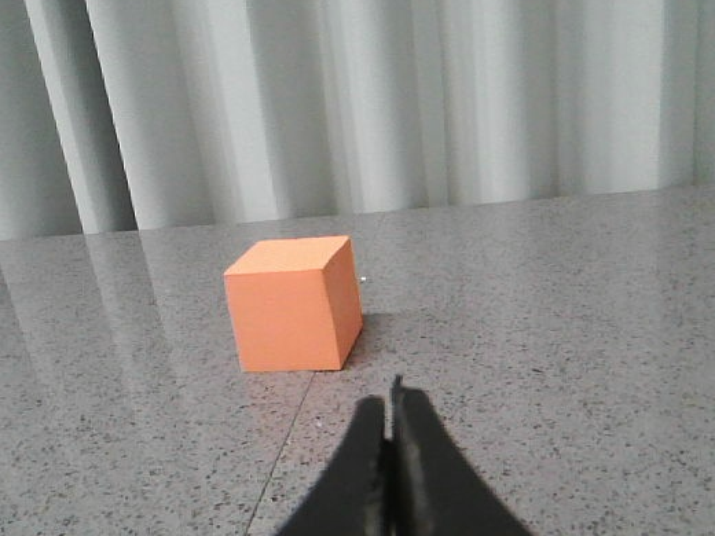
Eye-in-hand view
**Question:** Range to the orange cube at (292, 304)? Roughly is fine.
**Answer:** 378 mm.

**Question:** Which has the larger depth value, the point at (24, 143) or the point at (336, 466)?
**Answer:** The point at (24, 143).

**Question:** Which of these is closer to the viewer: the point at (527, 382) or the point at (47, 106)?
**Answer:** The point at (527, 382).

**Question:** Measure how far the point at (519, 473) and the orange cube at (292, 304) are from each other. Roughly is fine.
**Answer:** 156 mm.

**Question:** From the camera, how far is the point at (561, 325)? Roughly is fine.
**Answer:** 404 mm.

